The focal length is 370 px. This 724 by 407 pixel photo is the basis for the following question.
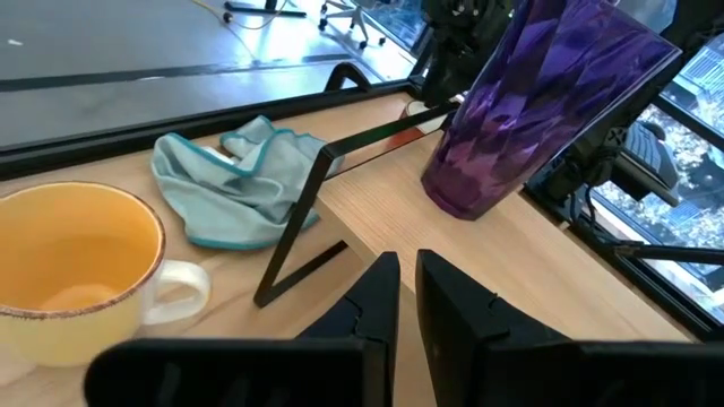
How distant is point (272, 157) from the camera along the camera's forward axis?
416 millimetres

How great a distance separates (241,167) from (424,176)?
20.0cm

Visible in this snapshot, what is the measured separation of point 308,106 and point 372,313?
0.52m

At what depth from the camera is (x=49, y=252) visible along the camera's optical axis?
0.758 feet

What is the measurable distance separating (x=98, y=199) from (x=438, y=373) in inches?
9.08

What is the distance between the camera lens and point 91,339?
0.20 metres

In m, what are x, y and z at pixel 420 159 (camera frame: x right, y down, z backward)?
(0.047, -0.041, -0.314)

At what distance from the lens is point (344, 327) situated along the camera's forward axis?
0.205ft

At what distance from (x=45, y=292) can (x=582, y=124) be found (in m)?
0.36

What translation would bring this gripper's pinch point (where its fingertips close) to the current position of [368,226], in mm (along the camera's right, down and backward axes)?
(-8, -7, -122)

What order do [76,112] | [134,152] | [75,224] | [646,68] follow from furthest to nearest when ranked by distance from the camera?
[76,112]
[134,152]
[75,224]
[646,68]

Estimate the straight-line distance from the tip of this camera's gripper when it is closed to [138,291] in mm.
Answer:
157

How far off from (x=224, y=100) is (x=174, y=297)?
6.016 feet

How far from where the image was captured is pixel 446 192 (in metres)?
0.27

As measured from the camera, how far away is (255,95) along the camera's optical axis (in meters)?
2.05

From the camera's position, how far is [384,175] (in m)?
0.28

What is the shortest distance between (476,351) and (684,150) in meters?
3.59

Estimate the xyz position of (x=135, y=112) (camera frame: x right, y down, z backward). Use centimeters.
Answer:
(-99.1, -41.3, -156.7)

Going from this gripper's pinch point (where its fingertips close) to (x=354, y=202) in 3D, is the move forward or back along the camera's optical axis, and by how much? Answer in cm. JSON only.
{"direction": "forward", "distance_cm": 13.1}

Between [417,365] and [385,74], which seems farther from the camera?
[385,74]

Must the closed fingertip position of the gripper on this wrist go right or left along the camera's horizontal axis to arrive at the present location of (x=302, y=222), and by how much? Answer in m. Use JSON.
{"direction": "left", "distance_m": 0.052}

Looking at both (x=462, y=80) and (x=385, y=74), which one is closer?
(x=462, y=80)

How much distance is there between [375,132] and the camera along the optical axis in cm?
24.1

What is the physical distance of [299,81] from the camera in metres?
2.41

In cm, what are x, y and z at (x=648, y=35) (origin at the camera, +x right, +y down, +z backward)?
(13.4, -8.1, -17.1)

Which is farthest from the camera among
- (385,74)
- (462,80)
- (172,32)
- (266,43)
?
(385,74)

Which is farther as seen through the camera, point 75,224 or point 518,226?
point 518,226
